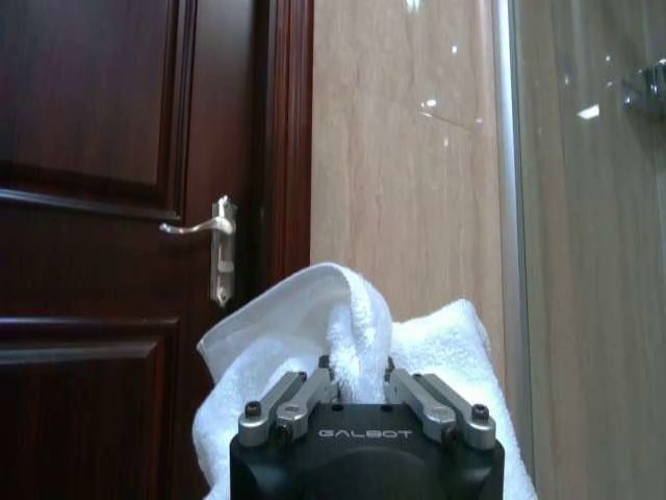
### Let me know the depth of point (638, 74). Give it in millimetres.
1158 millimetres

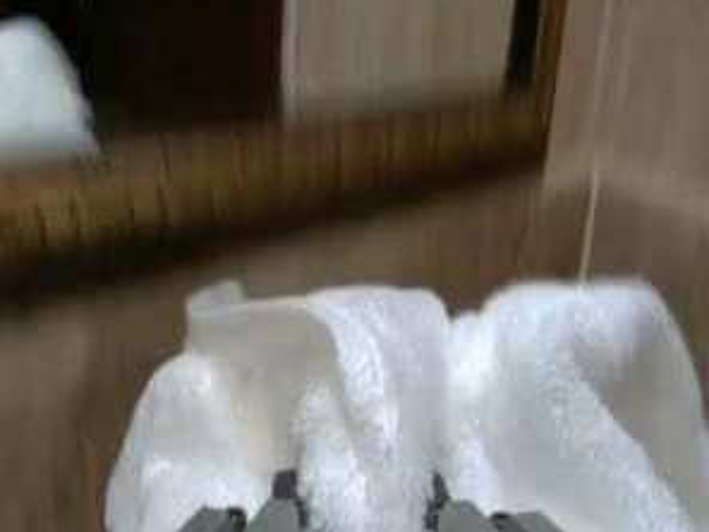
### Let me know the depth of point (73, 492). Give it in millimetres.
300 millimetres

